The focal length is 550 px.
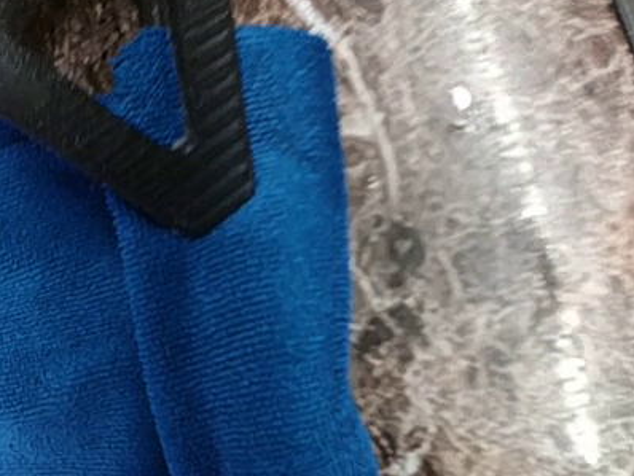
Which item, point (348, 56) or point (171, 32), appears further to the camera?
point (348, 56)

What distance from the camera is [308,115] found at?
0.311 feet

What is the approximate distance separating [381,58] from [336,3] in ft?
0.052

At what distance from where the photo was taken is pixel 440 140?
10.7 centimetres

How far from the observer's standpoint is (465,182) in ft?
0.347

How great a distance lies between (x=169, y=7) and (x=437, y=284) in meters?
0.071

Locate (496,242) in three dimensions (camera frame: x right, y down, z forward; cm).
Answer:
(3.6, 0.1, 10.5)

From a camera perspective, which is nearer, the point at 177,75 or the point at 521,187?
the point at 177,75

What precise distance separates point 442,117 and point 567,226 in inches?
1.35

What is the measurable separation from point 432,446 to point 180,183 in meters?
0.071

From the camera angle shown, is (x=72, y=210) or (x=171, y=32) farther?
(x=72, y=210)

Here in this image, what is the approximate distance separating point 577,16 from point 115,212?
0.104 m

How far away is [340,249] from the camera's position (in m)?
0.097

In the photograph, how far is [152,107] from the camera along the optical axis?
0.084m

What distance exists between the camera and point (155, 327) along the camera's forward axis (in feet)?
0.312

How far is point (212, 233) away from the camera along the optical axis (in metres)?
0.090

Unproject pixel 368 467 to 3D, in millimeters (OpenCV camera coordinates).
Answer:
(9, 41, 92)

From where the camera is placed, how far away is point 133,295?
9.7cm

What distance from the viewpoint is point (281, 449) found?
87 millimetres

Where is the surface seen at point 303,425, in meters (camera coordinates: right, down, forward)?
(-0.002, 0.031, 0.087)
